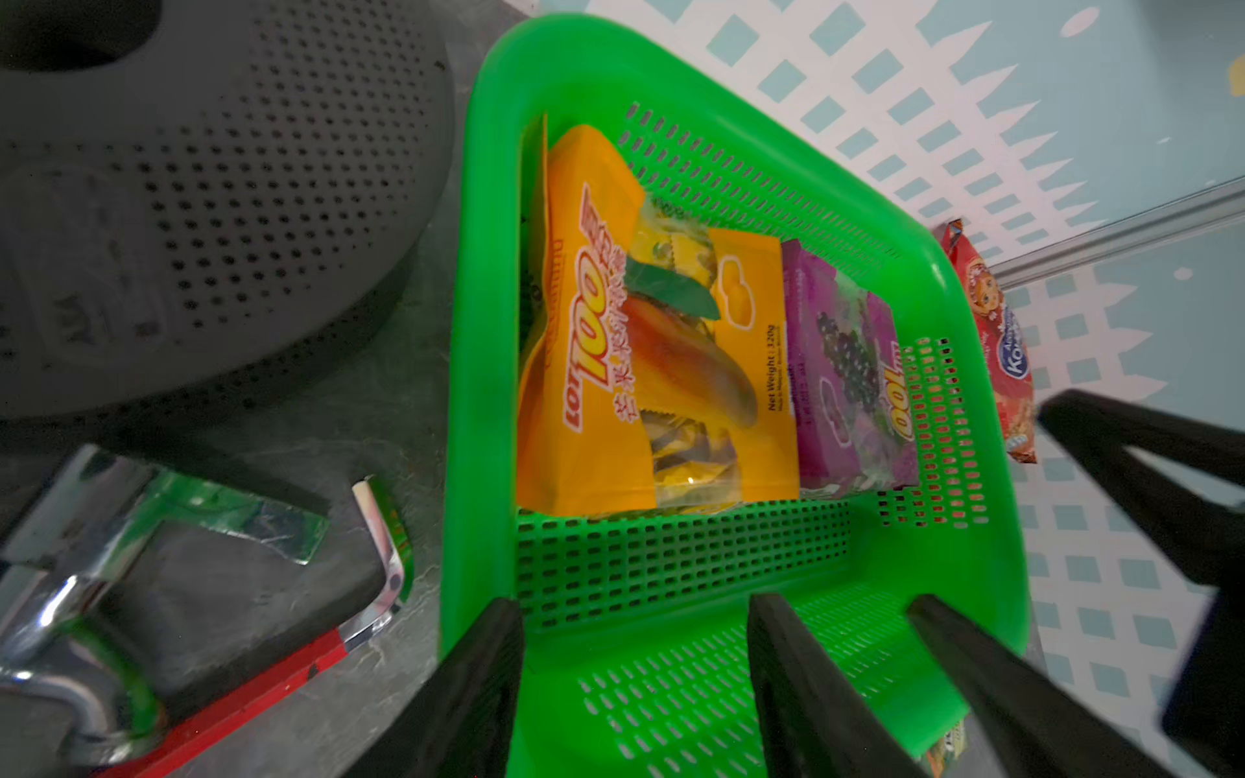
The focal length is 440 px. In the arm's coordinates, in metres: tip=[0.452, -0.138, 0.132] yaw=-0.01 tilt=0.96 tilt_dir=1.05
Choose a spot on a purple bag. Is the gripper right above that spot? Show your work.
Purple bag: at (849, 387)
Going straight down, the gripper lands at: (530, 598)
Gap right in the picture ≈ 0.206 m
Gap up in the picture ≈ 0.102 m
Picture right, in the arm's axes = (cos(yaw), sin(yaw)) = (cos(-0.01), sin(-0.01)) = (1.000, -0.010)
Picture up, in the arm's axes = (-sin(yaw), cos(yaw)) = (0.010, 1.000)
Move = gap right × picture right + gap up × picture up = 0.206 × (1.000, -0.010) + 0.102 × (0.010, 1.000) = (0.207, 0.100) m
Target = tip + move = (0.452, -0.138) + (0.207, 0.100) = (0.659, -0.038) m
Distance to move = √(0.207² + 0.100²) = 0.230 m
Lined up (within 0.02 m)? 0.230 ≥ 0.02, so no
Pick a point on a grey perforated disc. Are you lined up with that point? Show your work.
Grey perforated disc: at (222, 174)
Going straight down, the gripper lands at: (530, 598)
Gap right in the picture ≈ -0.096 m
Gap up in the picture ≈ 0.101 m
Picture right, in the arm's axes = (cos(yaw), sin(yaw)) = (cos(-0.01), sin(-0.01)) = (1.000, -0.010)
Picture up, in the arm's axes = (-sin(yaw), cos(yaw)) = (0.010, 1.000)
Move = gap right × picture right + gap up × picture up = -0.096 × (1.000, -0.010) + 0.101 × (0.010, 1.000) = (-0.095, 0.102) m
Target = tip + move = (0.452, -0.138) + (-0.095, 0.102) = (0.357, -0.036) m
Distance to move = √((-0.095)² + 0.102²) = 0.139 m
Lined up (within 0.02 m)? 0.139 ≥ 0.02, so no
